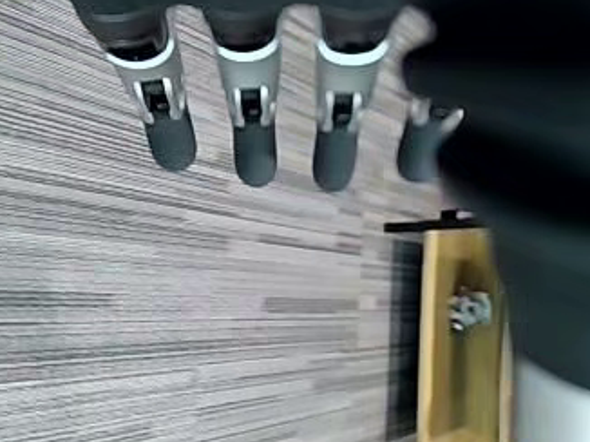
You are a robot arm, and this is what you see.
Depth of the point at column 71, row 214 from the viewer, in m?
It's roughly 0.740 m from the lens.
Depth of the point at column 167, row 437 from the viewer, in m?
It's roughly 0.834 m from the lens.
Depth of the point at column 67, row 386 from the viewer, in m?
It's roughly 0.729 m from the lens.
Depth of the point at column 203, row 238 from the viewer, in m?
It's roughly 0.897 m from the lens.
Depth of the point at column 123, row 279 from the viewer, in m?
It's roughly 0.793 m from the lens.
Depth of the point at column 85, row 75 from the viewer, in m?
It's roughly 0.761 m from the lens.
